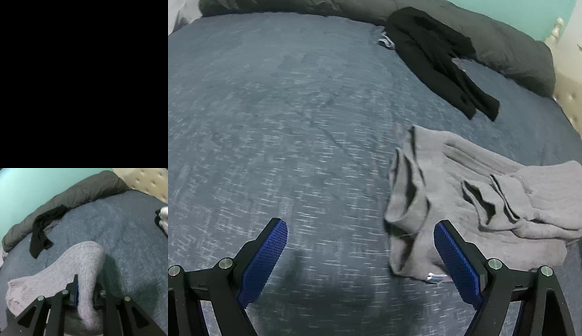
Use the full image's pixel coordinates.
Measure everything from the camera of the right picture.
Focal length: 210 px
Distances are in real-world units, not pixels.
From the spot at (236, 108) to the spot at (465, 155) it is 338 mm.
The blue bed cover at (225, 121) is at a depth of 223 mm.
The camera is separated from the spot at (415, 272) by 179 mm.
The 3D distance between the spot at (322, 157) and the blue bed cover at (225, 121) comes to 152 mm.
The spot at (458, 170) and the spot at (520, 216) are 112 mm apart.
